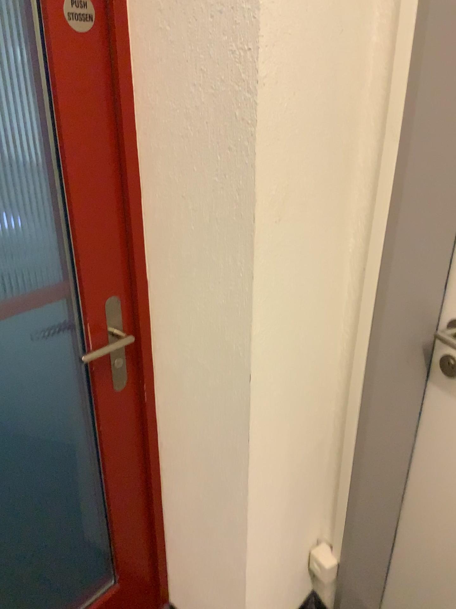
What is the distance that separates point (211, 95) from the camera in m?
0.80

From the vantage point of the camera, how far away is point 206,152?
33.5 inches

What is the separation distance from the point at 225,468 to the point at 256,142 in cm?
69

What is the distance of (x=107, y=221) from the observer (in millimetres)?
1006

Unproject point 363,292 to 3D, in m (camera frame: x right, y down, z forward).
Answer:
(0.29, -0.01, 1.09)

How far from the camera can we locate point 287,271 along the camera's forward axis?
3.11ft

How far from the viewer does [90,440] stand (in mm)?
1313

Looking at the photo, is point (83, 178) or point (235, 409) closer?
point (83, 178)

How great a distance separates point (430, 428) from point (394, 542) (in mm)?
396

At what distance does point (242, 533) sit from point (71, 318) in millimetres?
605

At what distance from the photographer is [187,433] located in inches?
45.8

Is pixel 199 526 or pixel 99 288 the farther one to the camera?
pixel 199 526

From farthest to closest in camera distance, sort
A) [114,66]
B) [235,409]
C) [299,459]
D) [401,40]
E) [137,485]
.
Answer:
[137,485] > [299,459] > [235,409] > [114,66] > [401,40]

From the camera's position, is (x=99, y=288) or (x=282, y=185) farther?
(x=99, y=288)

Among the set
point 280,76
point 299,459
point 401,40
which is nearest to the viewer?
point 280,76

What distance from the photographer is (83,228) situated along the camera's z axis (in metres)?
0.97

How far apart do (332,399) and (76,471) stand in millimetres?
1290

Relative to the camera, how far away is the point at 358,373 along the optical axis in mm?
1126

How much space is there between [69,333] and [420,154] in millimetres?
800

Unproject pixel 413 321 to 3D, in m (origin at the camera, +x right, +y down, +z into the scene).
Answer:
(0.39, 0.05, 1.08)

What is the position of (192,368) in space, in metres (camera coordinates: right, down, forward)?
(-0.07, 0.15, 1.07)

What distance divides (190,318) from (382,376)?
0.44 meters

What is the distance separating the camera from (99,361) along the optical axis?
43.2 inches
